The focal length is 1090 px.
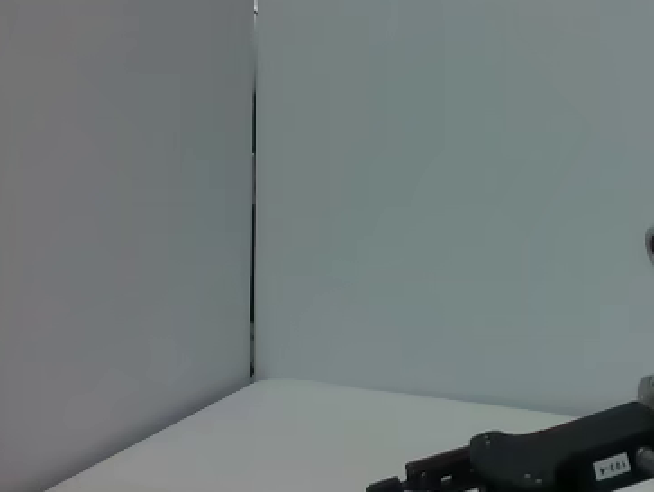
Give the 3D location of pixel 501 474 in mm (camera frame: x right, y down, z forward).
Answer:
(81, 106, 511)

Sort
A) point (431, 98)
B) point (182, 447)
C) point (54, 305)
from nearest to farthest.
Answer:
1. point (54, 305)
2. point (182, 447)
3. point (431, 98)

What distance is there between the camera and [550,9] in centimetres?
85.3

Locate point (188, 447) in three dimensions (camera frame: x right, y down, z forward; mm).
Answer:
(-101, 147, 808)

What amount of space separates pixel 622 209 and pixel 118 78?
0.397 metres

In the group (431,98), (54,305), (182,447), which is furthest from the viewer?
(431,98)

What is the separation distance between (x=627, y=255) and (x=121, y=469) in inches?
16.35

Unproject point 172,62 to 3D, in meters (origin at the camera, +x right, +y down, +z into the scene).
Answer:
(-0.117, -0.139, 0.830)

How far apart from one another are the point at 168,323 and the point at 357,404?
176 mm

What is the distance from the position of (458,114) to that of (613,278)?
181mm

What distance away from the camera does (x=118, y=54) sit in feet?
2.522

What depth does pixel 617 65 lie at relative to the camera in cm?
84.0

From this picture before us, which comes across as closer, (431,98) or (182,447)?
(182,447)

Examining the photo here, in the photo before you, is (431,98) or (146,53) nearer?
(146,53)

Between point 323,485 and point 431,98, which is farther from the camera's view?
point 431,98

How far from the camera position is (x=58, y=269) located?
728 mm

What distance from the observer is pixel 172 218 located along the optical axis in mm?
849

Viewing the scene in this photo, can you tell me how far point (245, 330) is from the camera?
980 millimetres

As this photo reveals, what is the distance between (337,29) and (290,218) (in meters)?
0.169

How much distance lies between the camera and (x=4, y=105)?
2.194ft

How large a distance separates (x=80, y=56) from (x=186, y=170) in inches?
6.17

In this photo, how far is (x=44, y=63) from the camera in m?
0.697

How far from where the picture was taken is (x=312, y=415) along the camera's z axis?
2.901 ft
